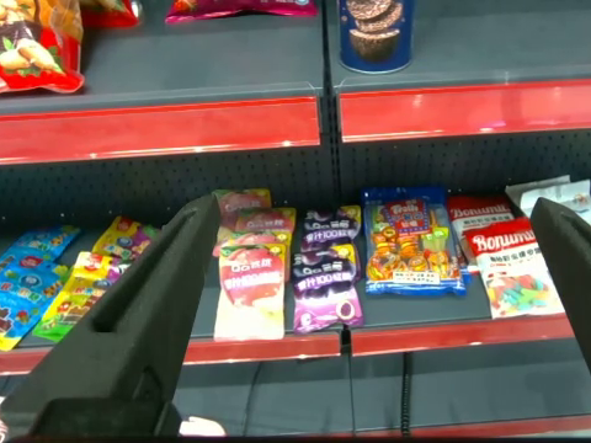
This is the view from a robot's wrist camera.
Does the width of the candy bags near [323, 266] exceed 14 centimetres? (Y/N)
N

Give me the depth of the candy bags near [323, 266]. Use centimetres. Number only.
73.1

